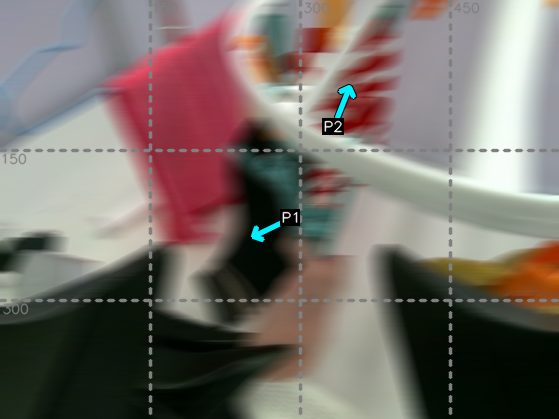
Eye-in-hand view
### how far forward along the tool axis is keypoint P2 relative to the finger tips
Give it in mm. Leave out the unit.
257

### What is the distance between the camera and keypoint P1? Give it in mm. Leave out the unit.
337

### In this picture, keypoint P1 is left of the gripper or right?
left

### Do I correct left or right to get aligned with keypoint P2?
right

